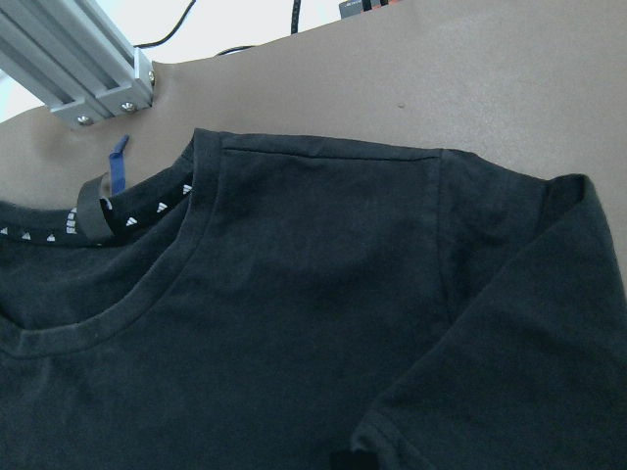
**Question:** Would you say the point at 314,333 or the point at 128,78 is farther from the camera?
**Answer:** the point at 128,78

**Question:** Would you say the point at 298,374 or the point at 237,222 is farther from the camera?
**Answer:** the point at 237,222

**Question:** Tell me the distance from the camera to the point at 570,63. In cm, please.
**Answer:** 25.2 cm

**Question:** Find the distance between the point at 2,426 and the camera. In cm, please.
**Answer:** 24.5 cm

**Question:** How far back from the lens is the point at 24,443? In cm, please.
**Answer:** 23.9 cm

